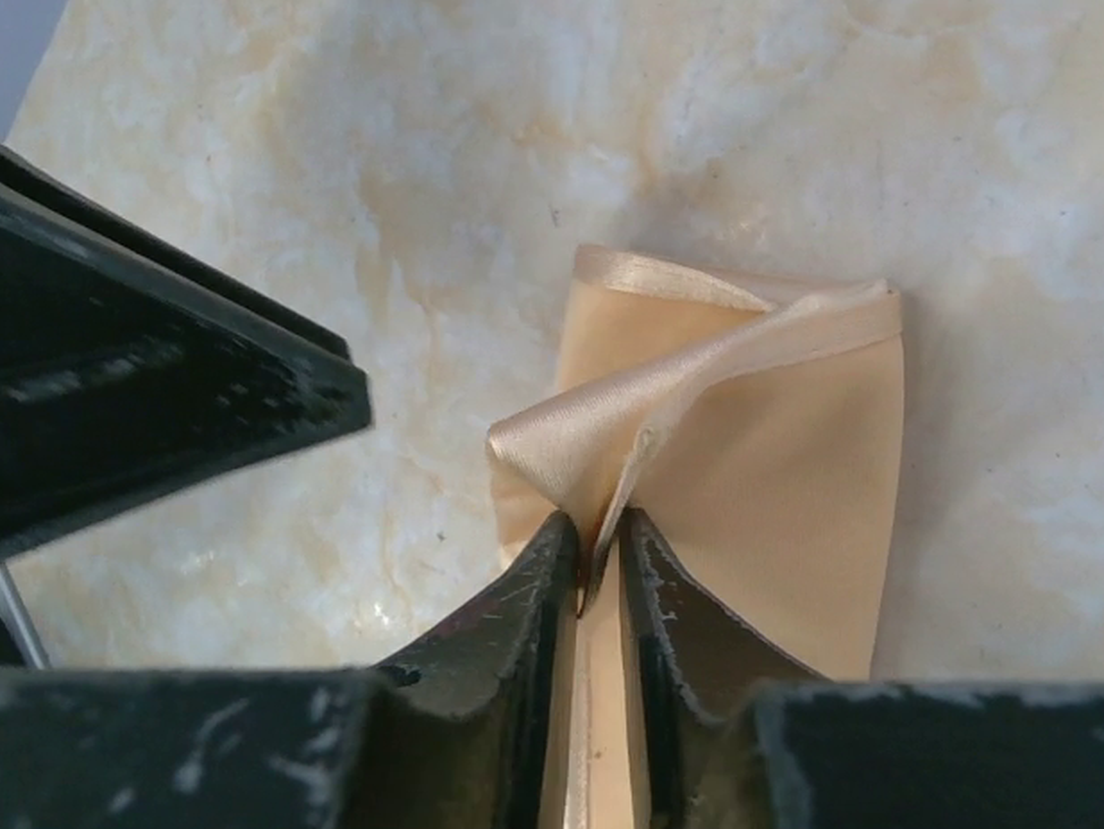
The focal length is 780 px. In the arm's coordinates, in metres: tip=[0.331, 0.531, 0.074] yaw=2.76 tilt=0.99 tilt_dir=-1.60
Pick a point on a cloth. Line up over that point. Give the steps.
Cloth: pixel (721, 416)
Where the gripper would land: (695, 505)
Error right in the image ≈ 0.021 m
Error up in the image ≈ 0.020 m
Image right, in the arm's axes = (cos(yaw), sin(yaw)) = (cos(2.76), sin(2.76)) = (-0.928, 0.372)
Image up, in the arm's axes = (-sin(yaw), cos(yaw)) = (-0.372, -0.928)
Move = error right * image right + error up * image up = 0.021 * (-0.928, 0.372) + 0.020 * (-0.372, -0.928) = (-0.027, -0.011) m
Target = tip + move = (0.331, 0.531) + (-0.027, -0.011) = (0.304, 0.520) m
Length of the move = sqrt((-0.027)^2 + (-0.011)^2) = 0.029 m
Lined up to begin with (within 0.02 m)? 0.029 >= 0.02, so no
